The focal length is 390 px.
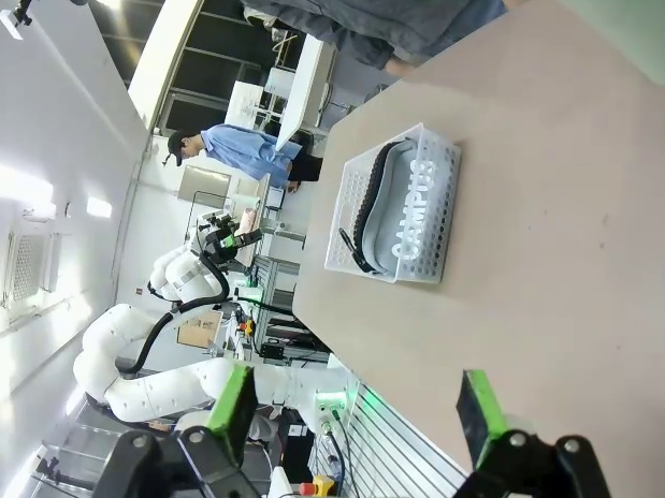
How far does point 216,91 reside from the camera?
19.207 ft

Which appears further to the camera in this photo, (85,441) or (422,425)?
(85,441)

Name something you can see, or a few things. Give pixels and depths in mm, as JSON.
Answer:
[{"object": "basket", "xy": [445, 210], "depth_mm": 503}, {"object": "pouch", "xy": [380, 202], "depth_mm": 524}]

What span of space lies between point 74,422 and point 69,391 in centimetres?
41.5

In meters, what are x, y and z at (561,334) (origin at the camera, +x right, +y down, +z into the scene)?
(0.209, 0.077, 0.305)

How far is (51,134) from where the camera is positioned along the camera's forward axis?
91.67 inches

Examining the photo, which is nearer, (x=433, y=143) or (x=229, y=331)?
(x=433, y=143)

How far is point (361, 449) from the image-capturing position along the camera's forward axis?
86.4cm

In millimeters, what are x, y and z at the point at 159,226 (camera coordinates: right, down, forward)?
(-2683, -352, 5596)

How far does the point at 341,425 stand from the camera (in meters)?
0.94

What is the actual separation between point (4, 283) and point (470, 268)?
2874mm

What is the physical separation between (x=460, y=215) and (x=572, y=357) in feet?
0.83

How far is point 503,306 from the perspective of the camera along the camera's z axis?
38.5 centimetres

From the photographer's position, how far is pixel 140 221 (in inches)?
215.83

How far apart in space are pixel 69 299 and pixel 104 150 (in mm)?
1681

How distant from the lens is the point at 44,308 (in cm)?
273.5

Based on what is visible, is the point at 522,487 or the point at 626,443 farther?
the point at 626,443

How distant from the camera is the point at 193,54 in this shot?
557.1cm
